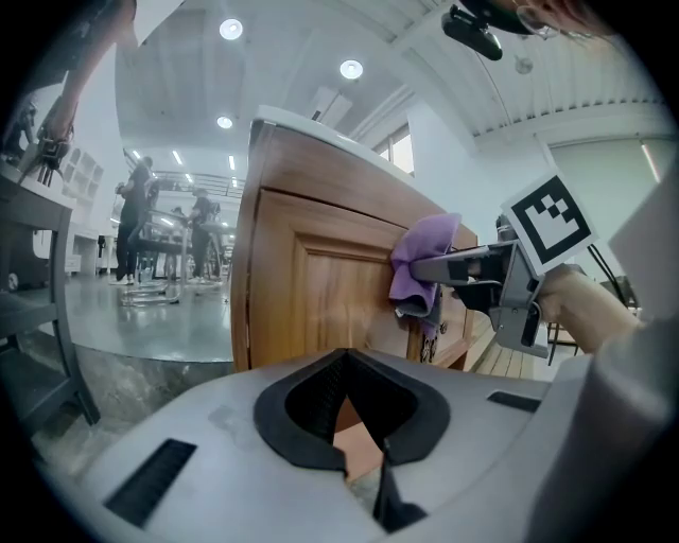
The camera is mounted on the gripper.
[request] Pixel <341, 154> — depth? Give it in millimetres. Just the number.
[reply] 159
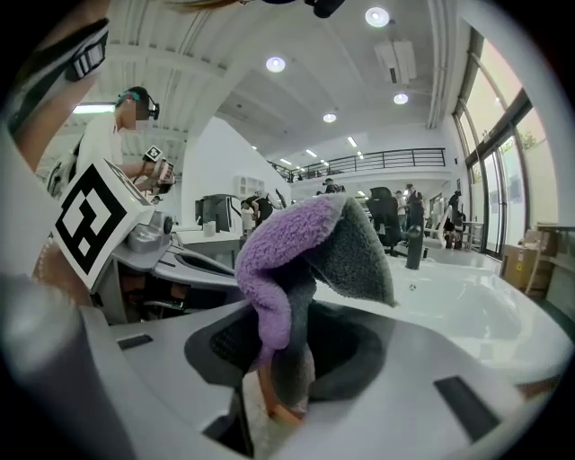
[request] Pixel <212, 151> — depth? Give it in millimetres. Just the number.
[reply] 2791
